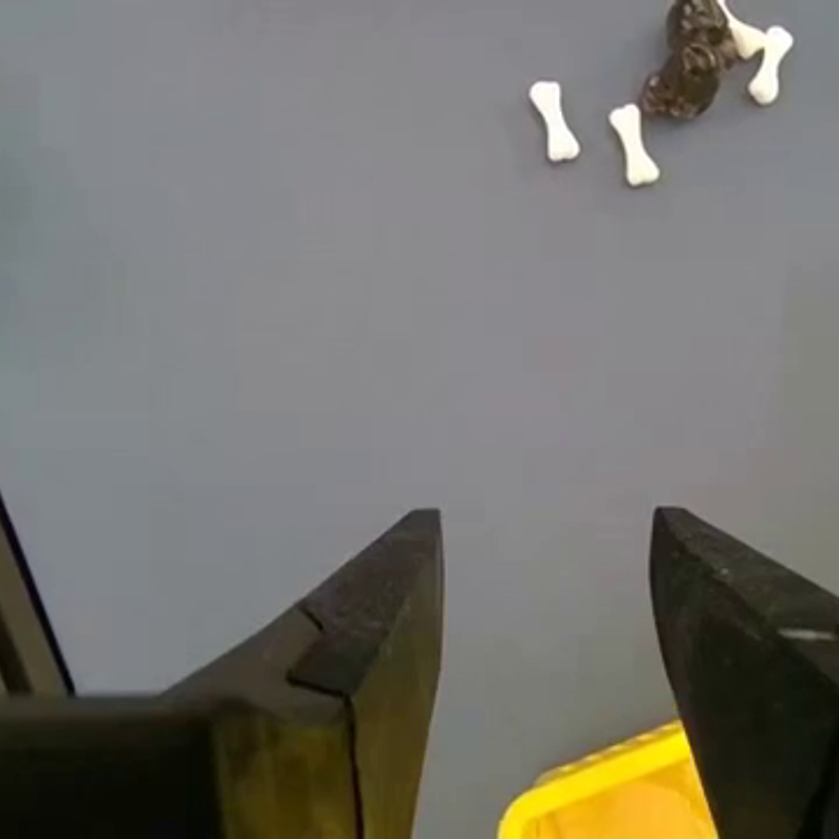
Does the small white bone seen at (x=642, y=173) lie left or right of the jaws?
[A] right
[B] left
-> [A]
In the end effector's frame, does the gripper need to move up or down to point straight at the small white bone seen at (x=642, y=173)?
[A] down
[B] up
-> [B]
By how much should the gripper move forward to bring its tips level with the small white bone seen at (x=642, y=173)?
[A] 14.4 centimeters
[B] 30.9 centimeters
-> [A]
